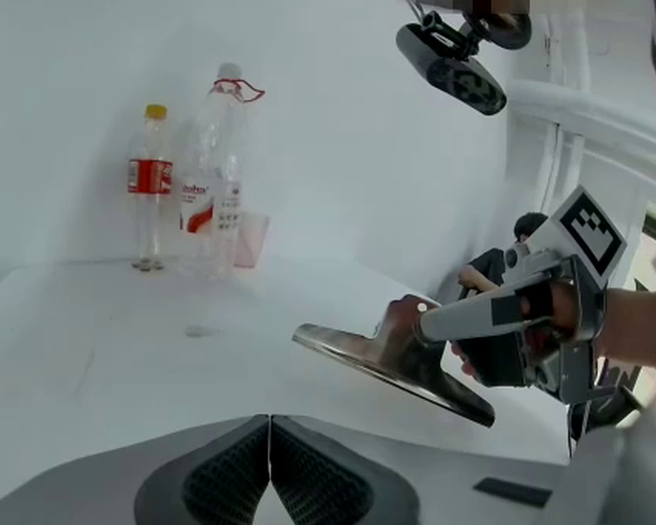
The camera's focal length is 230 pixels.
camera to point (407,185) distance pls
Report lengths in mm. Tell me briefly. -> Roughly 777 mm.
Quick one: point (287,247) nearer the lens than point (421,311)? Write 1 for yes and 0 for no. -> 0
Work out how far point (107,127) is from the camera's viewpoint. Report lengths in mm. Tell me briefly. -> 217 mm, roughly.
whats closer to the camera point (321,176) or point (390,265)
Tell me briefly. -> Point (321,176) is nearer.
